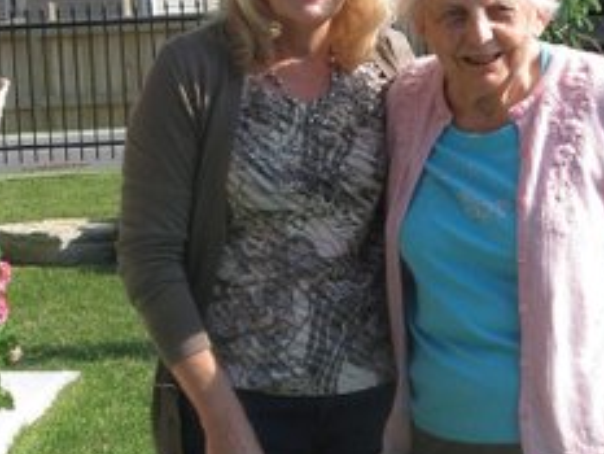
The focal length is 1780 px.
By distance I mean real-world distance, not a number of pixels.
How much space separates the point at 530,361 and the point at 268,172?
48 cm

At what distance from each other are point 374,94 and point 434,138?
15cm

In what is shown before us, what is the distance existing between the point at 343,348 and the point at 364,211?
0.70 ft

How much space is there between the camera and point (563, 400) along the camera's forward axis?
8.40ft

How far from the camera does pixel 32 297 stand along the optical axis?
31.5 feet

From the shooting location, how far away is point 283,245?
8.87 ft

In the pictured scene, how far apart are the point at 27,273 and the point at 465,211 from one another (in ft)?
26.3

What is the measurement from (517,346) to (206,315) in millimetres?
474

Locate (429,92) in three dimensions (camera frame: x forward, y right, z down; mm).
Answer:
(2710, 193, -205)

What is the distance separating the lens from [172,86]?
2654 mm

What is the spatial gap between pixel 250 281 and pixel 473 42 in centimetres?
49

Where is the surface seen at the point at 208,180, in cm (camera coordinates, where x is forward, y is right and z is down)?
(265, -14, -7)

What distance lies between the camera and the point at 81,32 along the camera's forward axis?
70.5 ft

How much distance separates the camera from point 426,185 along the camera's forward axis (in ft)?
8.74

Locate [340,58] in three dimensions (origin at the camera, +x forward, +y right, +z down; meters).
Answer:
(2.78, 0.06, -0.26)

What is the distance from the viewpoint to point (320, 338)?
2713 mm

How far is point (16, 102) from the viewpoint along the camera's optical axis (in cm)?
2010

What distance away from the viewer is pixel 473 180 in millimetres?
2640
